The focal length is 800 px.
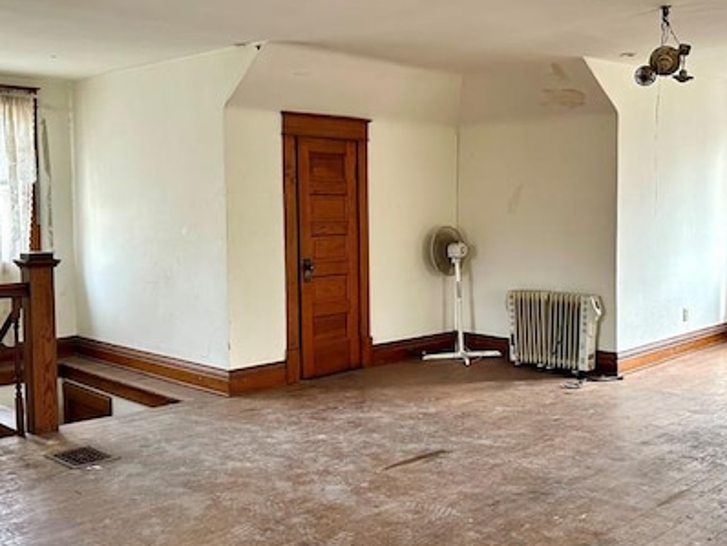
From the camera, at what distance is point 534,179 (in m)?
7.03

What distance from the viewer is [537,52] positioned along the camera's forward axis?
5.75 meters

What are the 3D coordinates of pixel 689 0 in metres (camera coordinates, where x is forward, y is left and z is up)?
(4.30, -1.80, 1.50)

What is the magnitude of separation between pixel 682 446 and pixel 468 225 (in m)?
3.45

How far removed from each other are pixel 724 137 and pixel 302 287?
4.50 m

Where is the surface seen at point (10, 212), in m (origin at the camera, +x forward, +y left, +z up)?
(7.27, 3.09, 0.53)

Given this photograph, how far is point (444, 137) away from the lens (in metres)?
7.58

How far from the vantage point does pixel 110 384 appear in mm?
6792

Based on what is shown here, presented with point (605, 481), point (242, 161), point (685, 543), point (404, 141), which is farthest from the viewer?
point (404, 141)

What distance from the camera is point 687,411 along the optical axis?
5398mm

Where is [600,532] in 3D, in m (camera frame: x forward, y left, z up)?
(3.45, -1.03, -1.13)

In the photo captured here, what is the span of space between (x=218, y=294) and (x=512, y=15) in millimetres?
2967

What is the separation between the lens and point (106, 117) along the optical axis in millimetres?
7208

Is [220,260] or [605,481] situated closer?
[605,481]

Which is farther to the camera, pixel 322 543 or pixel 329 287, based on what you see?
pixel 329 287

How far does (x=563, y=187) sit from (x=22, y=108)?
15.8ft

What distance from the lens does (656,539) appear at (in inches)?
132

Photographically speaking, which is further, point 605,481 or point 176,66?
point 176,66

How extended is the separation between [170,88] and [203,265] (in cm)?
144

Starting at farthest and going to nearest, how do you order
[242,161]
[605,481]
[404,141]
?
[404,141] → [242,161] → [605,481]

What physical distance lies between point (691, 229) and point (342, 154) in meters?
3.39

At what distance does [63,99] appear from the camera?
7.57 meters

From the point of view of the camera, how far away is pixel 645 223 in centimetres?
677
